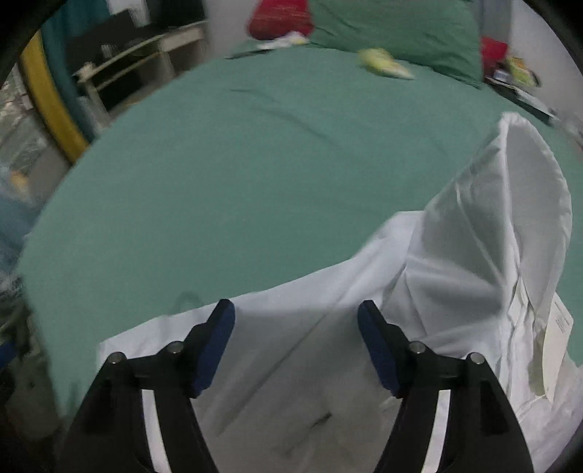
The distance between the lens and the spot at pixel (117,281) is 117 millimeters.
Of the spot at pixel (343,276) and the spot at pixel (352,115), the lower depth value goes to the spot at pixel (343,276).
In camera coordinates, the spot at pixel (349,221) has a depth of 123 millimeters.
The actual distance between the spot at pixel (231,71) and the spot at pixel (349,221) is close to 423 millimeters.
